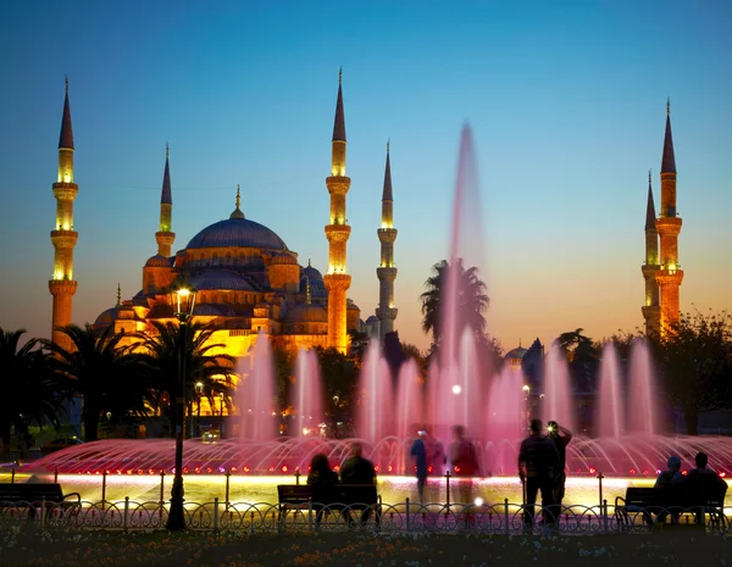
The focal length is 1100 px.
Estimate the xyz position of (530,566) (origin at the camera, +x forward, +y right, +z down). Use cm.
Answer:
(897, 134, 231)

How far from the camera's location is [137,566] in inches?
364

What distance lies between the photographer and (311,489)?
461 inches

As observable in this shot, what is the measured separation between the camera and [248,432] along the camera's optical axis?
44594 millimetres

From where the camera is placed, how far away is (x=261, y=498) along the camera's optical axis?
15.3 meters

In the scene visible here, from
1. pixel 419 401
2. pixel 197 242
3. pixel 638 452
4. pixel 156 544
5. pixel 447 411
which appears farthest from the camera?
pixel 197 242

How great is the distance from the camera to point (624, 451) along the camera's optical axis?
23094mm

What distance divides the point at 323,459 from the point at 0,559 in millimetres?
3795

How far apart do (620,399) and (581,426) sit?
3.26 m

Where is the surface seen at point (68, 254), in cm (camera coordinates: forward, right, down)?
(5647, -1525, -150)

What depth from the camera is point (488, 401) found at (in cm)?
3709

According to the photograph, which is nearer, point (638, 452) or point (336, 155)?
point (638, 452)

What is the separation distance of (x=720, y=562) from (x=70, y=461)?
49.5ft

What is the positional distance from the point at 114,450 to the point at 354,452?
11.6 meters

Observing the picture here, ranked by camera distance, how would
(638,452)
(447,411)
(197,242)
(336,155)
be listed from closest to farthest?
(638,452)
(447,411)
(336,155)
(197,242)

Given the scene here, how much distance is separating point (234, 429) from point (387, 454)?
24906 millimetres

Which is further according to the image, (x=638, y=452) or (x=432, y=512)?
(x=638, y=452)

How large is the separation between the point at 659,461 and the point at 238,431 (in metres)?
27.9

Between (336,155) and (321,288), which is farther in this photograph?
(321,288)

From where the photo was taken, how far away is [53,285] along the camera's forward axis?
5559 centimetres

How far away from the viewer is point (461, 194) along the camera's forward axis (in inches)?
1029

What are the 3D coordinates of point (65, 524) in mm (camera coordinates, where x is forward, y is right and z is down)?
(11656, -3186, 2559)

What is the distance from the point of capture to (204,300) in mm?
68562
